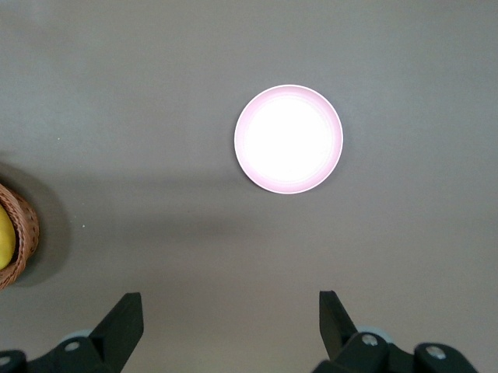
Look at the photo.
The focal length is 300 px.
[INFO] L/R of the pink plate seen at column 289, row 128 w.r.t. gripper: Right
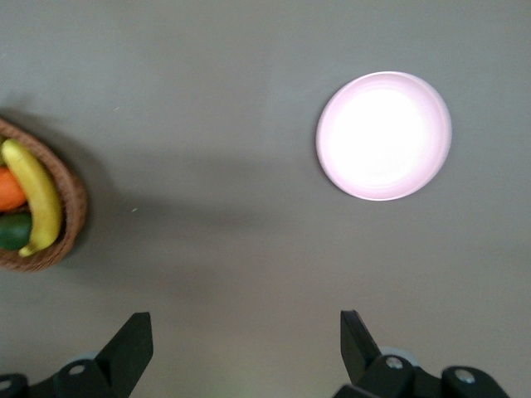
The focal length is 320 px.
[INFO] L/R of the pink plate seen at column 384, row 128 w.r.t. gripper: Right
